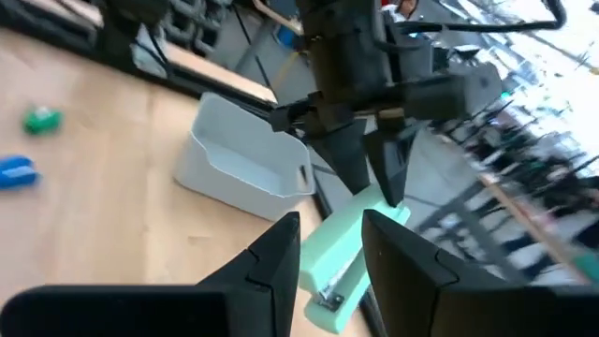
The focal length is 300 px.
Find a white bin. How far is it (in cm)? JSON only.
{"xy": [241, 160], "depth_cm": 53.4}
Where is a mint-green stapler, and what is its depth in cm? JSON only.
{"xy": [333, 275], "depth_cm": 20.1}
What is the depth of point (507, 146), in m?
3.309
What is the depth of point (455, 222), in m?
2.743
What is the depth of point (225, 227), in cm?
40.9
